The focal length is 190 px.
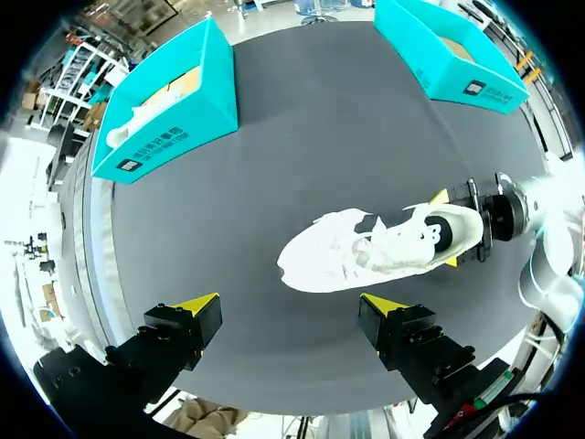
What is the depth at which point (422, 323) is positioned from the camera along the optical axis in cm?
5.7

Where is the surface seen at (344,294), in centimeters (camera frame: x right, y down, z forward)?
(8.6, 11.4, 28.8)

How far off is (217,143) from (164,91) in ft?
1.089

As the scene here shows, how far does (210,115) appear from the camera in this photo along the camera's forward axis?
0.856ft

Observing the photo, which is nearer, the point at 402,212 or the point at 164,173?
the point at 402,212

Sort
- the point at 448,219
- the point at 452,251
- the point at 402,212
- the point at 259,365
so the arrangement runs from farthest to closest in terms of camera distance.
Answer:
the point at 259,365
the point at 402,212
the point at 448,219
the point at 452,251

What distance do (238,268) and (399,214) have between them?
0.286m

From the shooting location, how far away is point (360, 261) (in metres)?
0.211

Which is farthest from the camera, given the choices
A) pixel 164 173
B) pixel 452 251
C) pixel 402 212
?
pixel 164 173

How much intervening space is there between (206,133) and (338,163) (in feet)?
0.804

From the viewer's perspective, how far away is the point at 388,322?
0.067 metres

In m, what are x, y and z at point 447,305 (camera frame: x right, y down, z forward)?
(0.294, 0.151, 0.249)

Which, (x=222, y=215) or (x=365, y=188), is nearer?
(x=365, y=188)

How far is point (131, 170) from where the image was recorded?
327 mm

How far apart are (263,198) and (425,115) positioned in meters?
0.352

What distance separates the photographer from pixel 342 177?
11.53 inches

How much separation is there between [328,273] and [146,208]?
0.433 meters

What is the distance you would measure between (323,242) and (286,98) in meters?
0.276

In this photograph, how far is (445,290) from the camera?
25.2 cm

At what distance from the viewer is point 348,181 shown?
0.291m

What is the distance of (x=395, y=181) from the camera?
27.6 cm

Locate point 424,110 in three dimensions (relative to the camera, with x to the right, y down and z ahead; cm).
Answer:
(26.2, -22.4, 26.1)
